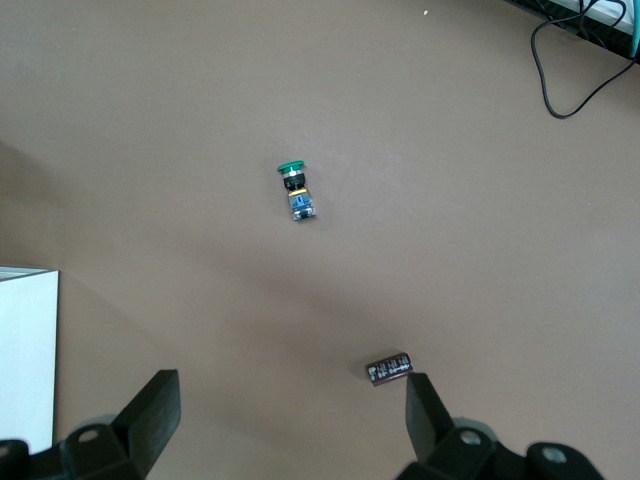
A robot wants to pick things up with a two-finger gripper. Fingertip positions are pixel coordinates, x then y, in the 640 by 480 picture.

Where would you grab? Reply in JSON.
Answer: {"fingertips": [[281, 195], [315, 186]]}

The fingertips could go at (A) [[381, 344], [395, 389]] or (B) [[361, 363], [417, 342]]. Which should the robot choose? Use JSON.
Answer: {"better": "A", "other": "slips"}

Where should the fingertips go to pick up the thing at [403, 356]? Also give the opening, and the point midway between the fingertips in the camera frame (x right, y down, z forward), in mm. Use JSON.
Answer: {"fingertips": [[383, 352], [394, 381]], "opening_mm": 47, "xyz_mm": [96, 182, 560]}

